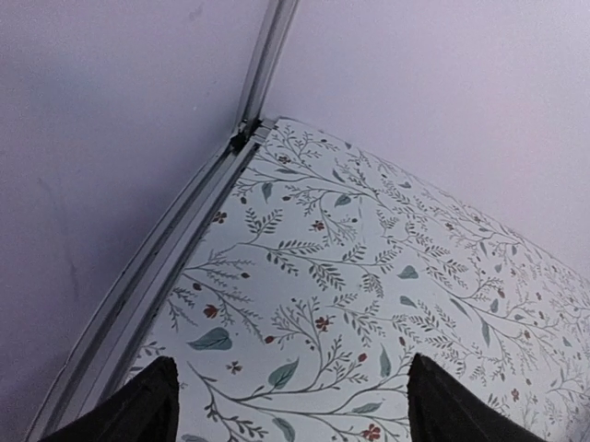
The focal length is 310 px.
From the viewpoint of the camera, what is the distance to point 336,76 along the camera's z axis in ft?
1.36

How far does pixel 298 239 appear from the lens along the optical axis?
0.32 meters

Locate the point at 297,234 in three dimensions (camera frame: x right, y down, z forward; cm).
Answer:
(0.5, 1.8, 32.5)

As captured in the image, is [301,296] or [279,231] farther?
[279,231]

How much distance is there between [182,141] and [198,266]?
13.0cm

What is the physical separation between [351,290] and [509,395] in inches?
9.38

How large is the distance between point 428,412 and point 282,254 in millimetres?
232

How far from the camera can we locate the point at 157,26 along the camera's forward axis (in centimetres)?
16.2

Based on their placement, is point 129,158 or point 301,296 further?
point 301,296

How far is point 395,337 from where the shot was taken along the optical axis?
278 mm

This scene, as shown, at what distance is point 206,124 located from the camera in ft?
1.14

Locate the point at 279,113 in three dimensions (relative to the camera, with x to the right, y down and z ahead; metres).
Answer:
(-0.019, -0.163, 0.476)

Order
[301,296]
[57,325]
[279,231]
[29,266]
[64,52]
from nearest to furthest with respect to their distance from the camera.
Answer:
[64,52] < [29,266] < [57,325] < [301,296] < [279,231]

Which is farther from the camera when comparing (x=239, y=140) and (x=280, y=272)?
(x=239, y=140)

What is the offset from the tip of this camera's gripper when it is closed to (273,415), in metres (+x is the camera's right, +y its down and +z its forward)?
(-0.014, 0.095, 0.106)

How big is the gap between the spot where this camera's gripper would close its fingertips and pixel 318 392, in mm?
157

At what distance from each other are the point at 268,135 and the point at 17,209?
34.7 centimetres

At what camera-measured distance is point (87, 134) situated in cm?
15.0

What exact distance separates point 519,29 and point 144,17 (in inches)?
16.90

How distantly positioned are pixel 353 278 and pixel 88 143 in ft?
0.86

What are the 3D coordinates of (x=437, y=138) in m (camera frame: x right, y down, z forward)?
(0.222, -0.120, 0.435)

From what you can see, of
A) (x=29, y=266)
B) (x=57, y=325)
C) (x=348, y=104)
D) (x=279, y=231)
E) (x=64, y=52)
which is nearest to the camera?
(x=64, y=52)

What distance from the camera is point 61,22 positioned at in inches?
3.69

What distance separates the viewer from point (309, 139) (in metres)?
0.45

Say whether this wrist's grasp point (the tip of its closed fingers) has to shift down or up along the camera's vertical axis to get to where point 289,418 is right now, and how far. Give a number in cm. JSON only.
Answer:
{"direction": "down", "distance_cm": 9.9}

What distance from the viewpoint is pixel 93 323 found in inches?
9.30

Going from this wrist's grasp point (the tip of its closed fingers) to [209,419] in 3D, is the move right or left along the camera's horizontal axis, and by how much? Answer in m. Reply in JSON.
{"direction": "left", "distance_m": 0.058}
